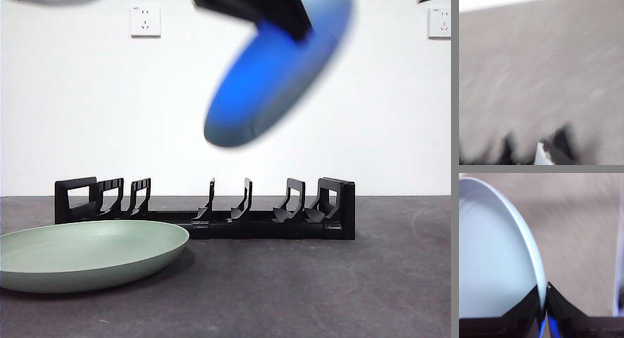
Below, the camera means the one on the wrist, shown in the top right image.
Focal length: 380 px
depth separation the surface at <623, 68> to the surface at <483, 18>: 18.9cm
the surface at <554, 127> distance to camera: 52.2cm
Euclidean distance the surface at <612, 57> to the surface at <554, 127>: 15.2cm
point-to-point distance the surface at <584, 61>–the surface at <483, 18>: 26.2cm
